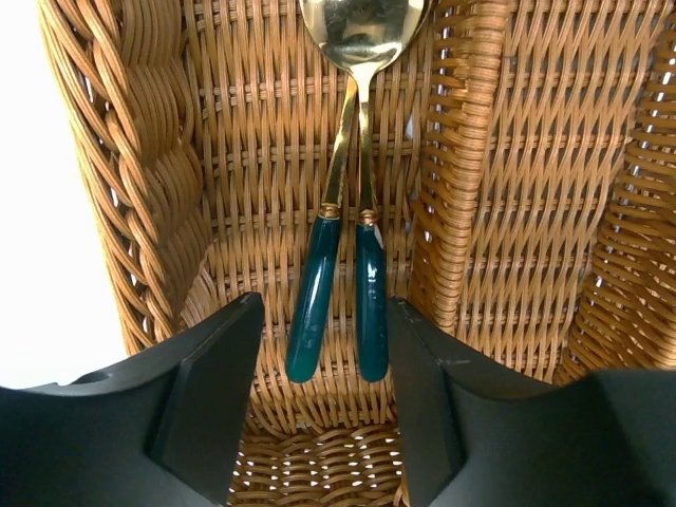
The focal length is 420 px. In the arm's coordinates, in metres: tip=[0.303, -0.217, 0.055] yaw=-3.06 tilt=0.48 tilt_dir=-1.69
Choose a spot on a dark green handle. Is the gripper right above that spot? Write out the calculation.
Dark green handle: at (308, 322)
Going straight down, the gripper lands at: (317, 273)
Offset right in the picture ≈ -0.005 m
Offset up in the picture ≈ -0.023 m
Picture right, in the arm's axes = (cos(yaw), sin(yaw)) = (cos(-3.06), sin(-3.06)) = (-0.997, -0.082)
Picture up, in the arm's axes = (-sin(yaw), cos(yaw)) = (0.082, -0.997)
Move = offset right · picture right + offset up · picture up = -0.005 · (-0.997, -0.082) + (-0.023) · (0.082, -0.997) = (0.003, 0.023) m
Goal = tip + move = (0.303, -0.217) + (0.003, 0.023) = (0.306, -0.194) m
Distance to move = √(0.003² + 0.023²) = 0.023 m
Lined up (within 0.02 m)? 0.023 ≥ 0.02, so no
